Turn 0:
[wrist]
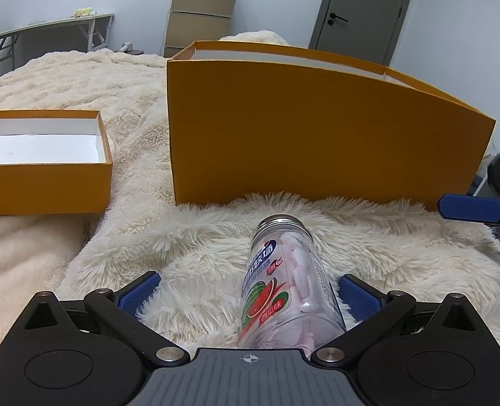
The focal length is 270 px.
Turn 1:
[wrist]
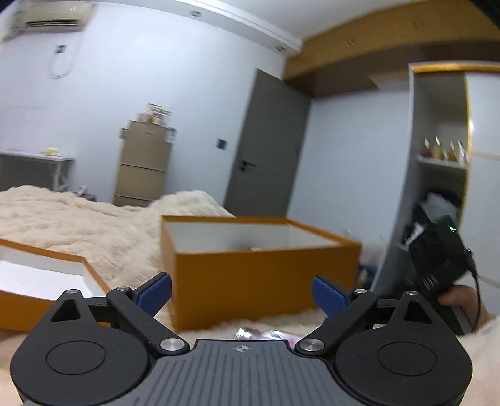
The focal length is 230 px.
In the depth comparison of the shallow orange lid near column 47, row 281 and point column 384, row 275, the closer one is the shallow orange lid near column 47, row 281.
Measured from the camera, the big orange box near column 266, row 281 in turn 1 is 29cm away.
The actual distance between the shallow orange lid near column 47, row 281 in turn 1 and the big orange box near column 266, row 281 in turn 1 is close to 44cm.
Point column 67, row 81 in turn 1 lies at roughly 145cm from the camera.
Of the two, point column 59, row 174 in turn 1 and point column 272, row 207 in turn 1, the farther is point column 272, row 207 in turn 1.
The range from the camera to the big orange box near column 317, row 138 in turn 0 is 17cm.
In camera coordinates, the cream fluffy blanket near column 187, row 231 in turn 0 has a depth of 15cm.
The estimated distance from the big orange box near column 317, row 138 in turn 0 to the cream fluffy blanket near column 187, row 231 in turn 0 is 10cm.
